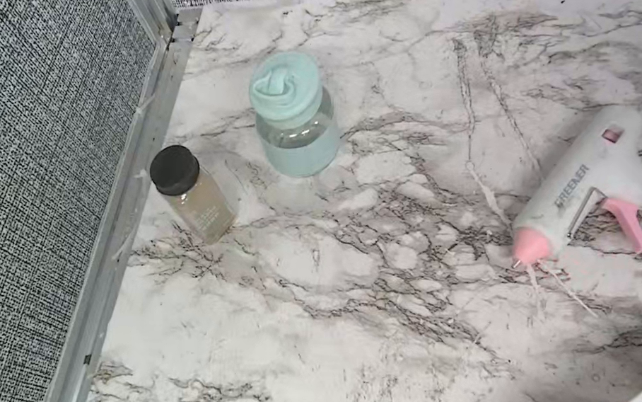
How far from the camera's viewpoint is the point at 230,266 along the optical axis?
46.0cm

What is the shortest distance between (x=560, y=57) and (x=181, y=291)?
43.6cm

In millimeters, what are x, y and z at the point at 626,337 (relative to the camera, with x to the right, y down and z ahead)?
(232, 100, 390)

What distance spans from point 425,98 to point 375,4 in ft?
0.462

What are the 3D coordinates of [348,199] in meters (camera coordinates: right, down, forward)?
(0.024, 0.000, 0.475)

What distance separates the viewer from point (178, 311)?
17.57 inches

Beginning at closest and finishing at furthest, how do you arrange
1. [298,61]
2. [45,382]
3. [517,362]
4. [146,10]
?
[517,362] → [298,61] → [45,382] → [146,10]

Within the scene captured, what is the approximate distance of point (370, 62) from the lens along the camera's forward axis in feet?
1.783

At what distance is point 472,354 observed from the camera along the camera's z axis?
0.397 meters

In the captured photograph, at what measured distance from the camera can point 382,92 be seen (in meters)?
0.524

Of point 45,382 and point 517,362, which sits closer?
point 517,362

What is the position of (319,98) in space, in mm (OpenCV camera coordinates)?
(-3, -85, 434)

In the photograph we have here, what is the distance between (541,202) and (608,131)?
88 millimetres

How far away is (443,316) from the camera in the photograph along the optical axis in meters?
0.414

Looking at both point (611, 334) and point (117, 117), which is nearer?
point (611, 334)

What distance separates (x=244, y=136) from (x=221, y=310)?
18.4cm

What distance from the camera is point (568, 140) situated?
1.540 feet

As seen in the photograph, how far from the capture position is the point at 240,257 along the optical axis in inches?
18.19

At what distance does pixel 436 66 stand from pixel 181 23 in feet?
1.099

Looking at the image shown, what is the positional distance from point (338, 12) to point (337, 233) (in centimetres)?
26.9

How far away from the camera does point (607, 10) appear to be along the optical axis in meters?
0.528

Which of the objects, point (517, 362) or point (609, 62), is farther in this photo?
point (609, 62)

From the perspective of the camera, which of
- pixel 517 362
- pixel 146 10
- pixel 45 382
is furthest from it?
pixel 146 10
